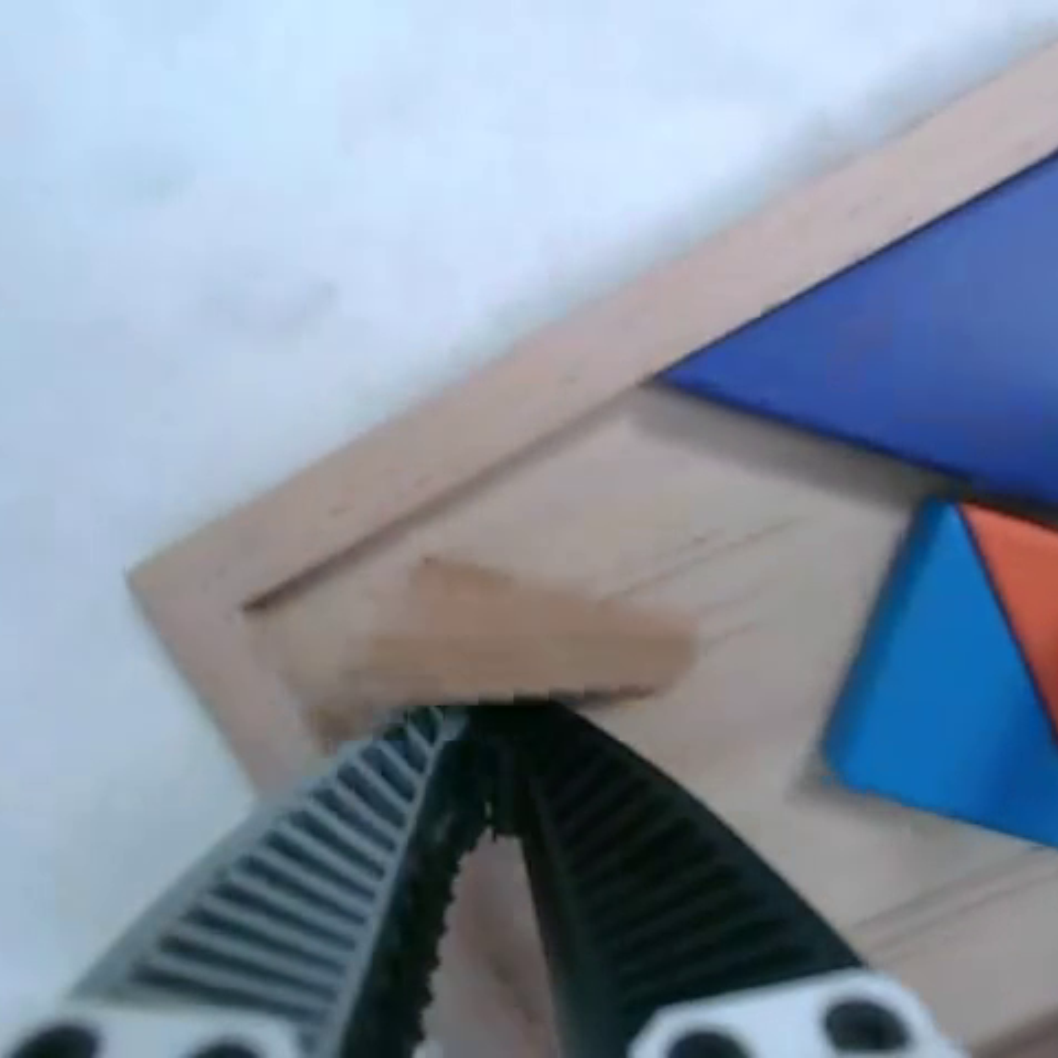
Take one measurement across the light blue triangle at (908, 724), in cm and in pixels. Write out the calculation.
Physical span ≈ 2.3 cm
Endpoints: (825, 760), (1027, 674)
Apparent span = √((1027 - 825)² + (760 - 674)²) = 220 px
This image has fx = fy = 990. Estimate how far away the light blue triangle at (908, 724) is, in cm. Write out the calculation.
Depth = focal length · physical span / apparent span = 990 · 2.3 / 220 = 10.3 cm
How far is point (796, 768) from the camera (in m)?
0.119
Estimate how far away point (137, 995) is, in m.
0.076
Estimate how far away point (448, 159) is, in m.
0.105
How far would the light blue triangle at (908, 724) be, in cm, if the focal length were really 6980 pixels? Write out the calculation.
Depth = focal length · physical span / apparent span = 6980 · 2.3 / 220 = 73.0 cm
